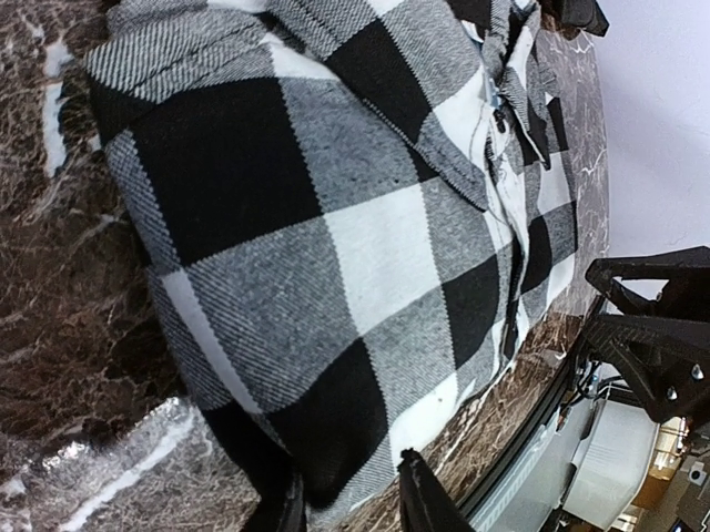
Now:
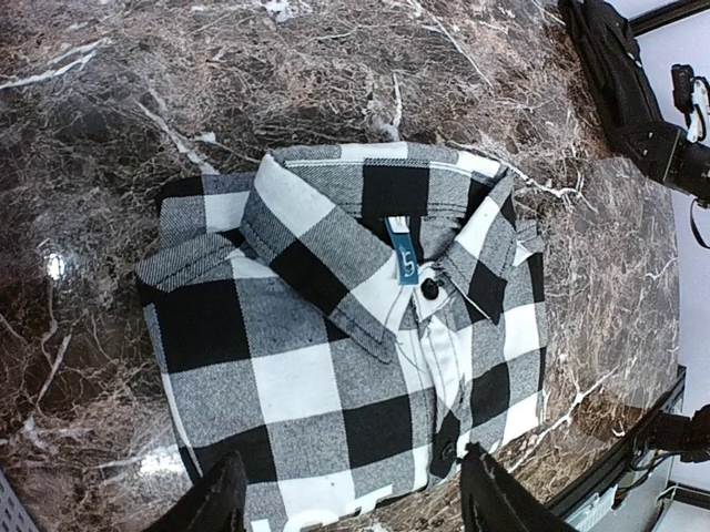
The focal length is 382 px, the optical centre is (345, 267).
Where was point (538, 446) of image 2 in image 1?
[482, 408]
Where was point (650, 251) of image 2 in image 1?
[585, 141]
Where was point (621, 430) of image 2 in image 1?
[563, 352]
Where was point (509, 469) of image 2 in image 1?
[448, 451]
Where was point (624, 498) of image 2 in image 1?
[566, 415]
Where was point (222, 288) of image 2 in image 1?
moved
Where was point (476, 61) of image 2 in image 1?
out of view
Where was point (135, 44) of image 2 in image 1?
out of view
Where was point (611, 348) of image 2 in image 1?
hidden
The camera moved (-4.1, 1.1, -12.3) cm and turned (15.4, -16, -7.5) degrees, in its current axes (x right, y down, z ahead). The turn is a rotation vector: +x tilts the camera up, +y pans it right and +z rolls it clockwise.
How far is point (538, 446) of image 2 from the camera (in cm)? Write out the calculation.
Match in image 1: (482, 408)
Lens distortion: too large to triangulate
Depth ≈ 30.8 cm
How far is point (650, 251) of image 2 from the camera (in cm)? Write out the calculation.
Match in image 1: (585, 141)
Lens distortion: too large to triangulate
Depth ≈ 44.0 cm
